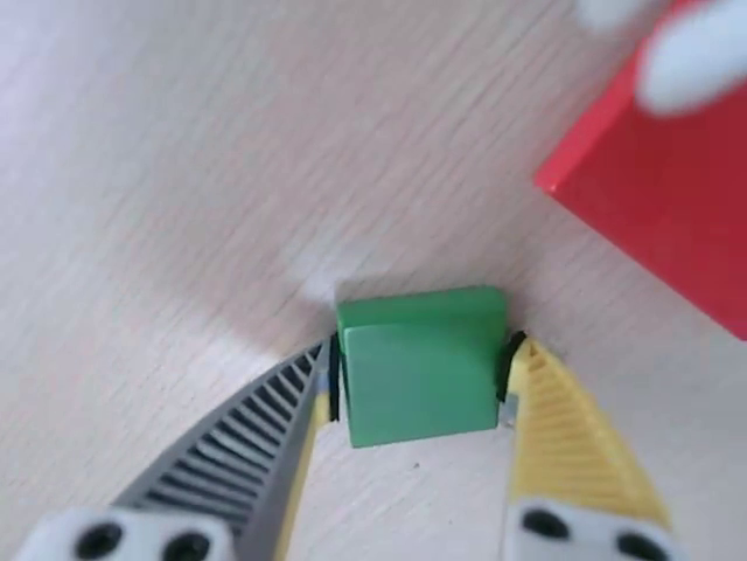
- Now find how far the green square near [424, 369] is from the red triangle near [667, 210].
- 6.3 centimeters
- Please work out how wide the green square is.
- 3.9 centimeters
